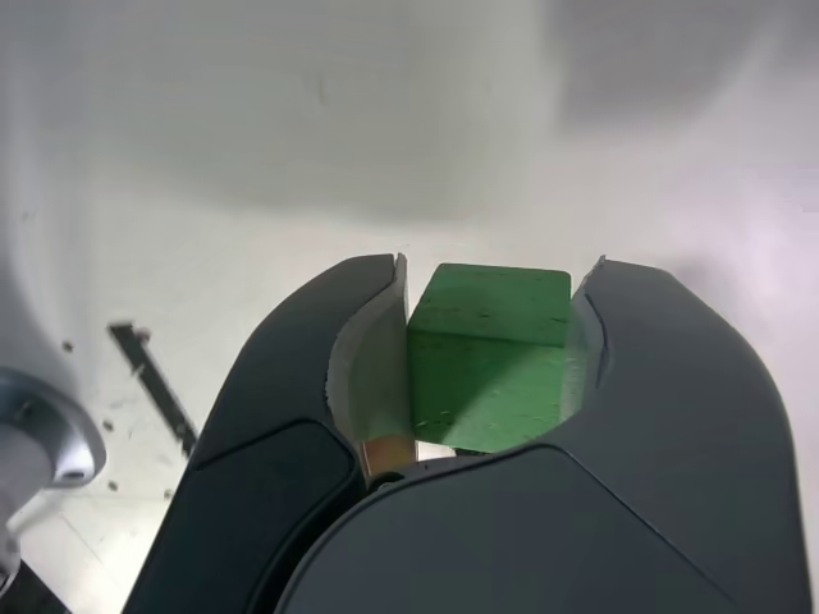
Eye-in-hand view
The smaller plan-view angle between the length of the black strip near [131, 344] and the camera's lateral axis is 73°.
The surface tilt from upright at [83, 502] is 90°.
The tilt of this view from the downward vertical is 33°.
